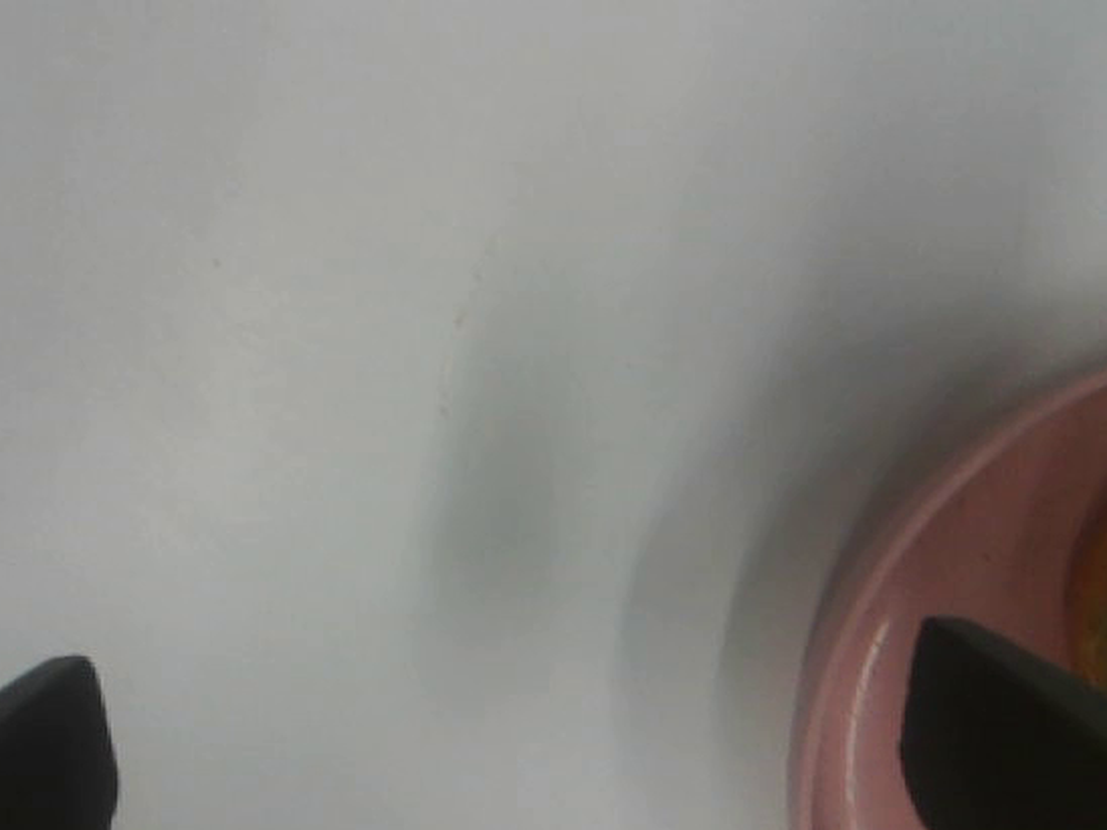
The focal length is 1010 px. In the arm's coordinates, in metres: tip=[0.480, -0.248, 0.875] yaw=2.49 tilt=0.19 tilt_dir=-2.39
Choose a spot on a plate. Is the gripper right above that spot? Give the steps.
Plate: pixel (972, 507)
Where the gripper would land: (458, 487)
Offset right in the picture ~ 0.118 m
Offset up in the picture ~ -0.001 m
Picture right, in the arm's axes = (cos(yaw), sin(yaw)) = (cos(2.49), sin(2.49)) = (-0.795, 0.606)
Picture up, in the arm's axes = (-sin(yaw), cos(yaw)) = (-0.606, -0.795)
Move = offset right * picture right + offset up * picture up = 0.118 * (-0.795, 0.606) + (-0.001) * (-0.606, -0.795) = (-0.093, 0.072) m
Target = tip + move = (0.480, -0.248) + (-0.093, 0.072) = (0.387, -0.176) m
Length of the move = sqrt((-0.093)**2 + 0.072**2) = 0.118 m
Lined up (within 0.02 m)? 0.118 >= 0.02, so no
